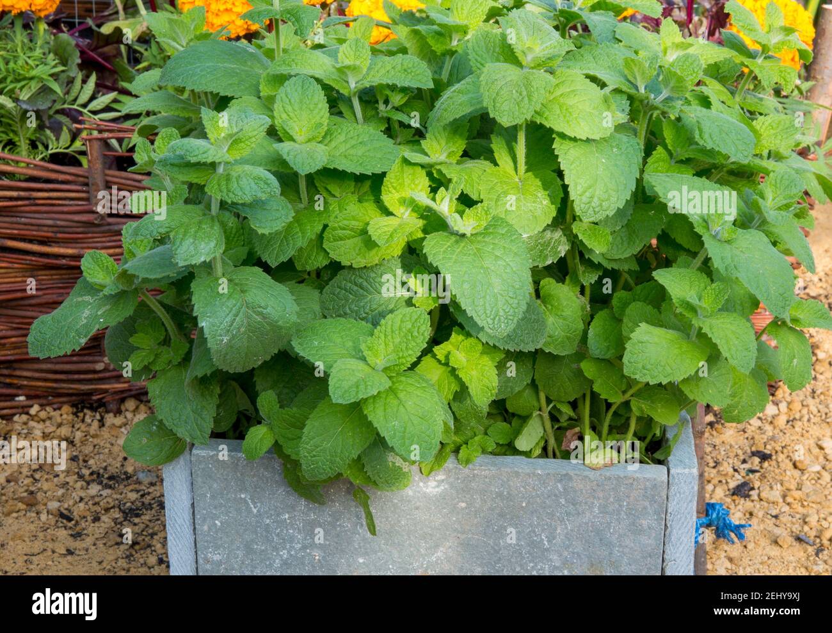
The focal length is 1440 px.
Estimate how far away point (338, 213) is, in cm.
84.0
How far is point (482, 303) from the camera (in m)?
0.777
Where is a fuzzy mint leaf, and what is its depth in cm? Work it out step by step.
Location: (486, 273)
Edges: (448, 233), (518, 320)
Size in the image = √((518 - 448)² + (320 - 233)²) = 112 px
Actual size ≈ 6.1 cm
Distance = focal length · actual size / size in the image = 1440 · 6.1 / 112 = 78.4 cm
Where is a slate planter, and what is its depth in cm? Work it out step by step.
Location: (434, 519)
Edges: (168, 523), (692, 519)
Size in the image = √((692 - 168)² + (523 - 519)²) = 524 px
Actual size ≈ 31.2 cm
Distance = focal length · actual size / size in the image = 1440 · 31.2 / 524 = 85.7 cm
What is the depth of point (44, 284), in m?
1.231
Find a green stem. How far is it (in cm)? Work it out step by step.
Location: (214, 213)
Edges: (216, 277), (218, 163)
Size in the image = √((218 - 216)² + (277 - 163)²) = 114 px
Actual size ≈ 6.4 cm
Distance = focal length · actual size / size in the image = 1440 · 6.4 / 114 = 80.8 cm
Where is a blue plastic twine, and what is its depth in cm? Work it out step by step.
Location: (720, 524)
Edges: (699, 517), (745, 535)
Size in the image = √((745 - 699)² + (535 - 517)²) = 49 px
Actual size ≈ 3.7 cm
Distance = focal length · actual size / size in the image = 1440 · 3.7 / 49 = 108.7 cm
